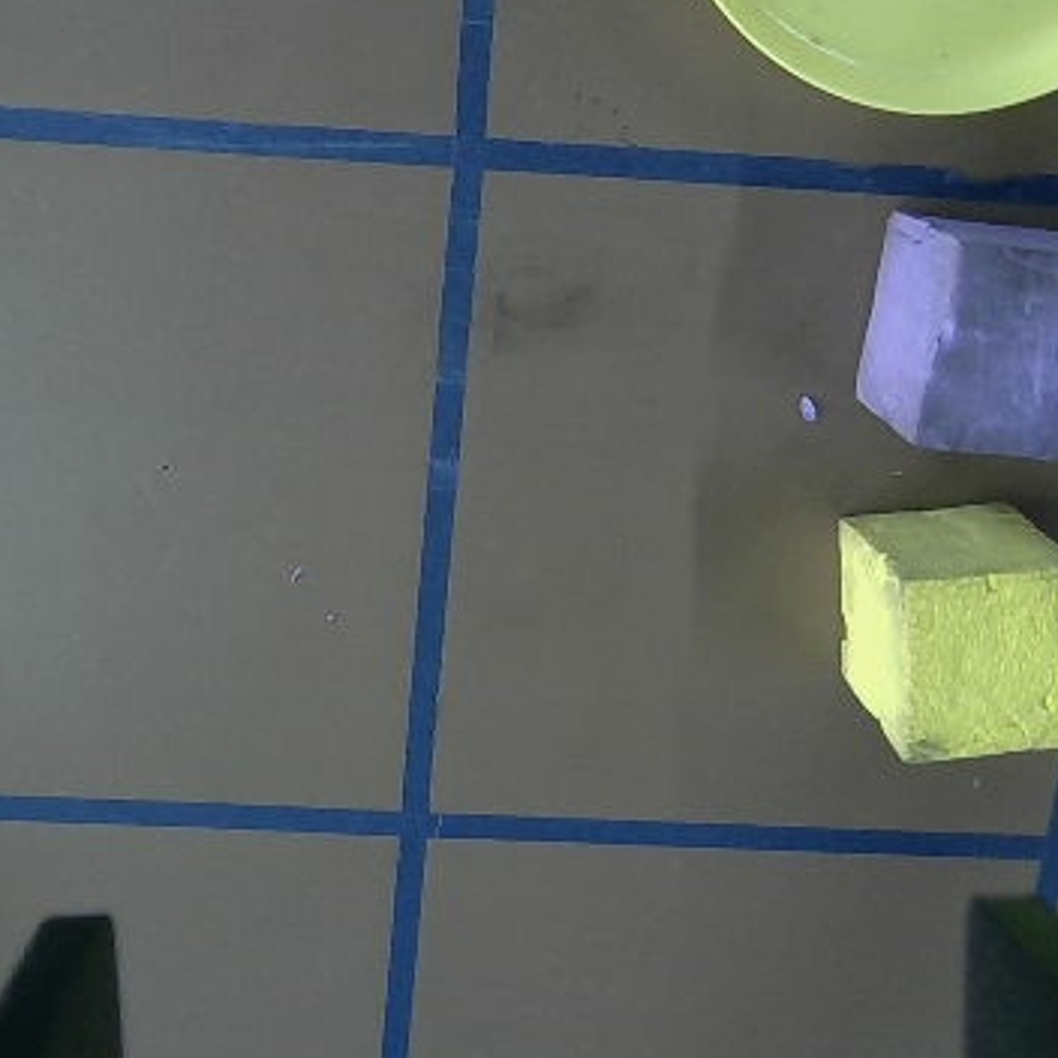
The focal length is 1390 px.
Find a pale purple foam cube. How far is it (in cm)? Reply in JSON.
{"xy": [999, 344], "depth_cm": 40.0}
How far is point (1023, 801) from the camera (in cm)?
50.6
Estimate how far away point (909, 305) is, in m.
0.422
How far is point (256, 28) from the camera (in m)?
0.424
